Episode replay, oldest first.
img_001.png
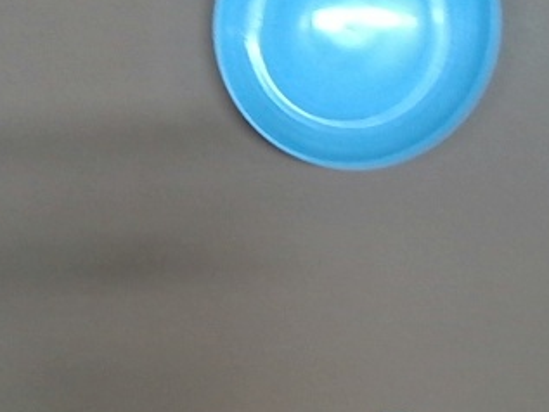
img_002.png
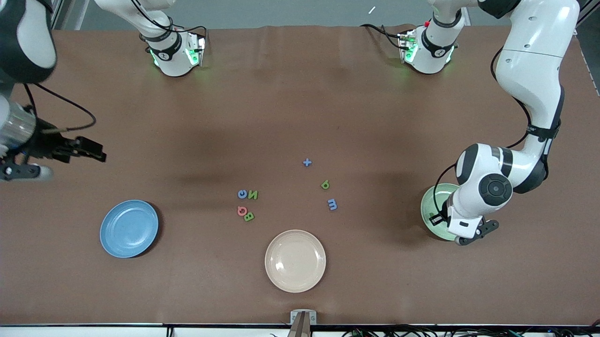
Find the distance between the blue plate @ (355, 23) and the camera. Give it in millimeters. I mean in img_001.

about 483 millimeters

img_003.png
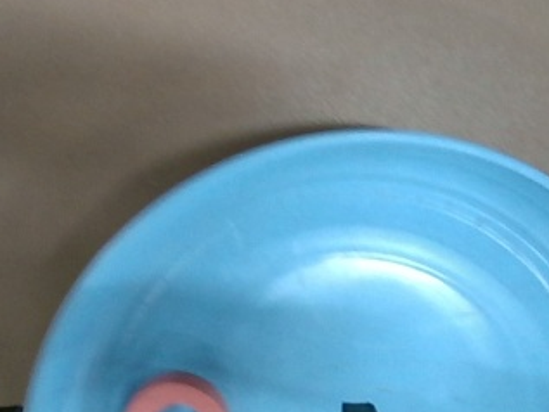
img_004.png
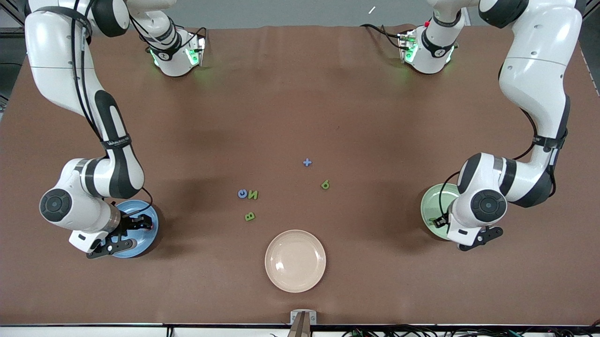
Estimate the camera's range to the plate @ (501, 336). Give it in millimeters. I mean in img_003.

about 211 millimeters

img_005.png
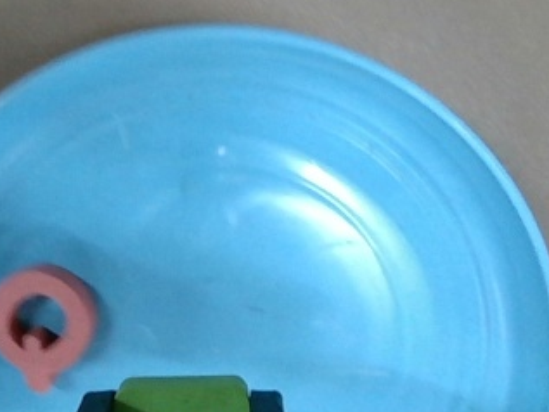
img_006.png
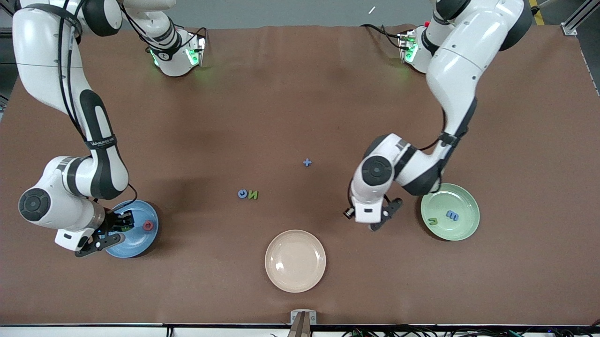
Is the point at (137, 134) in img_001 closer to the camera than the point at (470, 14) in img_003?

no

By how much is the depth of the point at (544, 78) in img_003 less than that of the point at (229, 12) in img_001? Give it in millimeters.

262 millimeters

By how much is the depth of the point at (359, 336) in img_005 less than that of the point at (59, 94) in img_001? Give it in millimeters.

294 millimeters

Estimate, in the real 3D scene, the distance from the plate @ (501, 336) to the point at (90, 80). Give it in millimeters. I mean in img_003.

about 147 millimeters

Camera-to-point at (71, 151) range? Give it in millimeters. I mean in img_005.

about 188 millimeters

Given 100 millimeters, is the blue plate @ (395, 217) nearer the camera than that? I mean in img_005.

no

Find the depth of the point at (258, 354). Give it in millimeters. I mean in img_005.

about 208 millimeters

